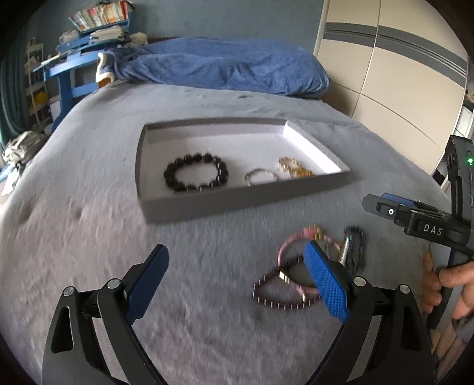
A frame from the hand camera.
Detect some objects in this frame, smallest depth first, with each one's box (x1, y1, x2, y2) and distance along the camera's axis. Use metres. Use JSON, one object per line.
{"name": "pink bracelet", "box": [277, 225, 341, 303], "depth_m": 0.180}
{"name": "black cord bracelet", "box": [164, 153, 229, 192], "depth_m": 0.220}
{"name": "gold bracelet", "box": [278, 157, 315, 179], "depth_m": 0.283}
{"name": "gray shallow box", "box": [135, 118, 349, 224], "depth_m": 0.315}
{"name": "blue blanket", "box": [98, 38, 329, 98], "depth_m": 0.874}

